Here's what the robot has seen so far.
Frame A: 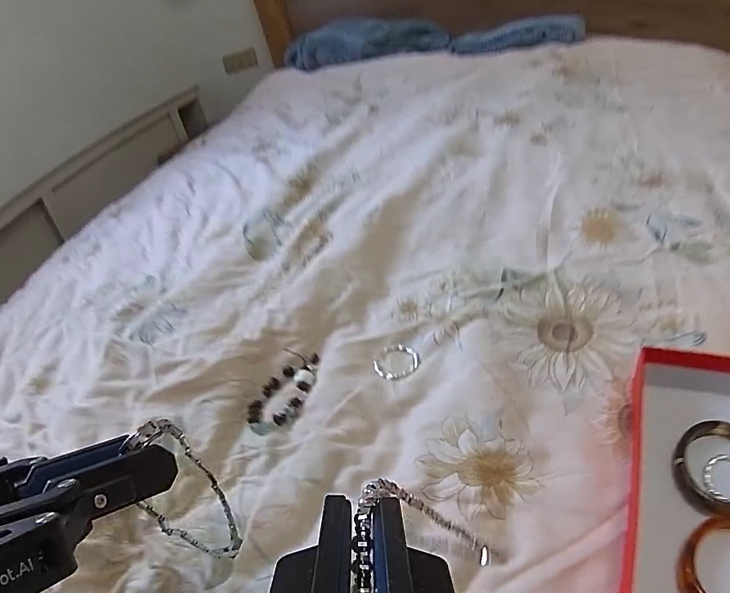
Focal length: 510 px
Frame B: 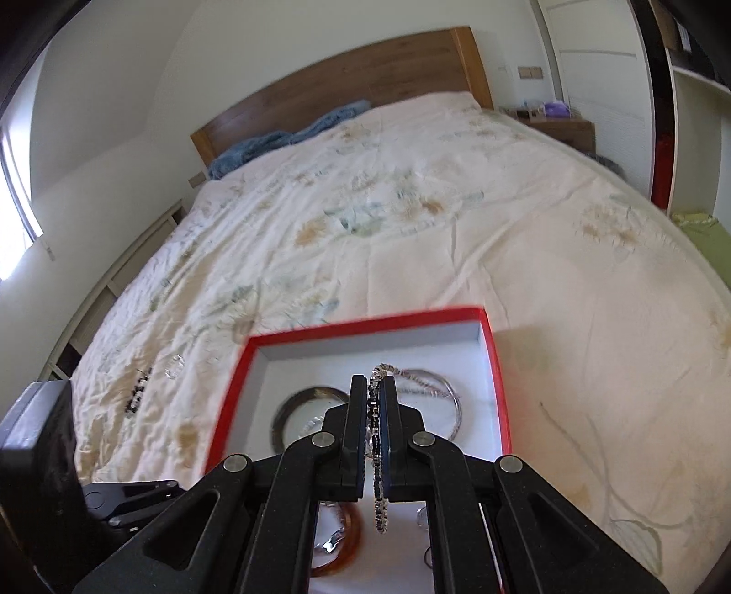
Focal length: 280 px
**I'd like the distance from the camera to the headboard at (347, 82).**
117.7 centimetres

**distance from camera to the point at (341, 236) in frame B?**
40.0 centimetres

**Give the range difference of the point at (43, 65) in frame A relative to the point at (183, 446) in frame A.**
98.5 centimetres

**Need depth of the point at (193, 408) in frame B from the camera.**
25.9 centimetres

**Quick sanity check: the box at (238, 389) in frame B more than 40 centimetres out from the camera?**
No

